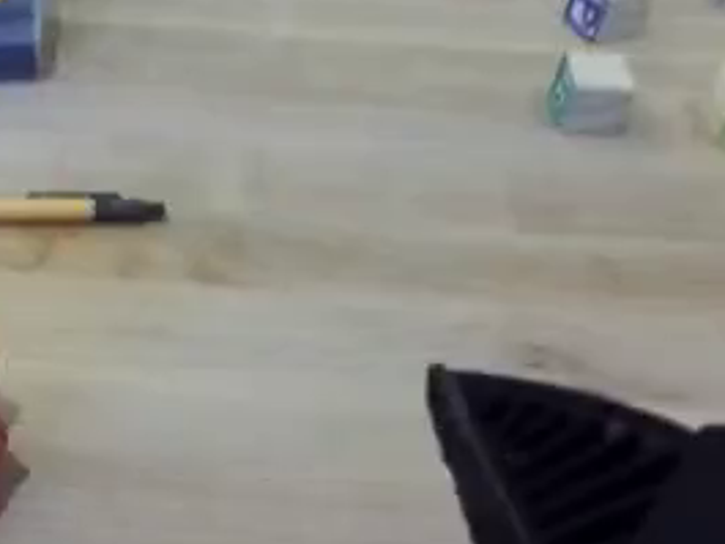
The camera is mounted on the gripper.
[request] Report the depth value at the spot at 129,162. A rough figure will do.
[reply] It's about 0.48 meters away.
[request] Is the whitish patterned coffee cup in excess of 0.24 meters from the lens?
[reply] I can't find the whitish patterned coffee cup in this picture.
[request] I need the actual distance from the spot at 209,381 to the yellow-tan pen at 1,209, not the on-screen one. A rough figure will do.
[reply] ~0.13 meters
